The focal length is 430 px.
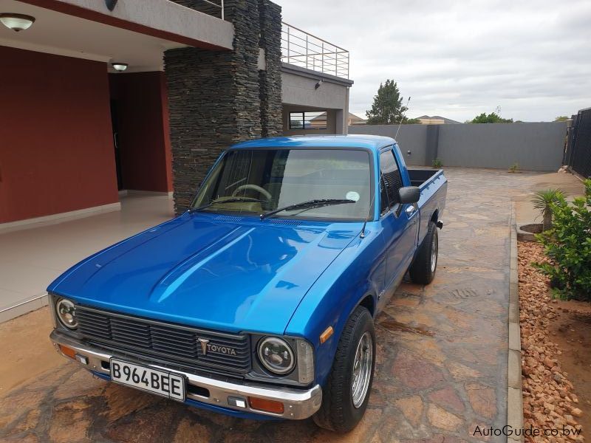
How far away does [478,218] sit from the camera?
31.4 feet

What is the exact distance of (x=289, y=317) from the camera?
210 cm

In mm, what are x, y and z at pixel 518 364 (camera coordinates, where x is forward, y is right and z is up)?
(3539, 1848, -1186)

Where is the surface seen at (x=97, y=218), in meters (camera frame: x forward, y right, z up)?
(9.23, -4.29, 0.07)

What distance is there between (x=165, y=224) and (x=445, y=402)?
101 inches

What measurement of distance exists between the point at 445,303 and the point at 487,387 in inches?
65.7

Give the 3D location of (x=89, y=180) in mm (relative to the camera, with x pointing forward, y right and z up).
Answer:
(9539, -4601, 917)

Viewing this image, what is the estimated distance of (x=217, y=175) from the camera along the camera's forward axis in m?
3.96

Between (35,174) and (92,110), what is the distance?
2.01 m

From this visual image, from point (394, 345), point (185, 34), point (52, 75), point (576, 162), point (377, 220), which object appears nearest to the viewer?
point (377, 220)

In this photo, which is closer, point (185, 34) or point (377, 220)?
point (377, 220)

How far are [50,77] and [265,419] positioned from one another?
8.79 metres

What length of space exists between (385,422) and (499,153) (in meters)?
21.4

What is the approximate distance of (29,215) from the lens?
829 cm

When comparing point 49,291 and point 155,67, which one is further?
point 155,67

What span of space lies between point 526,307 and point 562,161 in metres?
18.2

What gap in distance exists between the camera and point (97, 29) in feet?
22.6

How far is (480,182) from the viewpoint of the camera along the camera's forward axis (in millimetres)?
16266

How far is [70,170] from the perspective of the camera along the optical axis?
9.06 meters

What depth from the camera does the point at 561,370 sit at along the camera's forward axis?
147 inches

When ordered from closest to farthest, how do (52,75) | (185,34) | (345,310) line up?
(345,310) → (185,34) → (52,75)

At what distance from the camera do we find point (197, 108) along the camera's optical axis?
331 inches

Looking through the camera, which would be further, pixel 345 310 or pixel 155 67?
pixel 155 67
